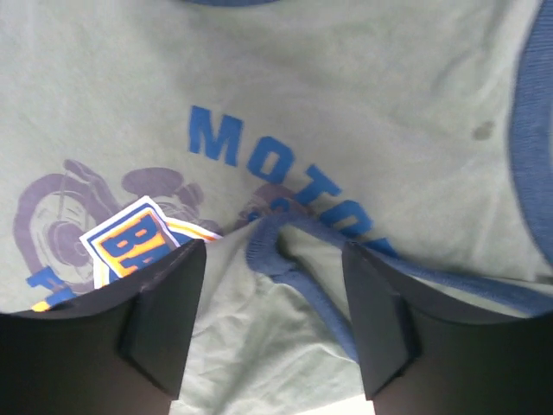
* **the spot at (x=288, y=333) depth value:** 20 centimeters
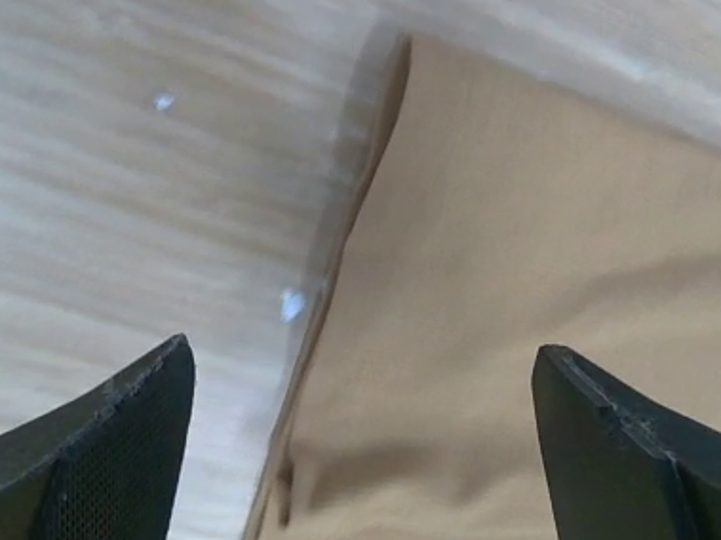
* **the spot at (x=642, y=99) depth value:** 20 centimeters
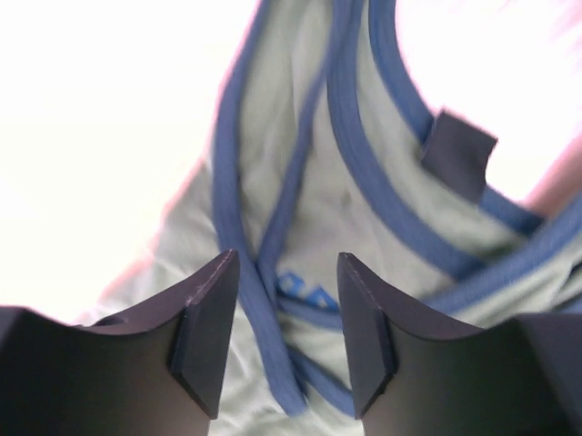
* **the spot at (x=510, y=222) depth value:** 19 centimeters
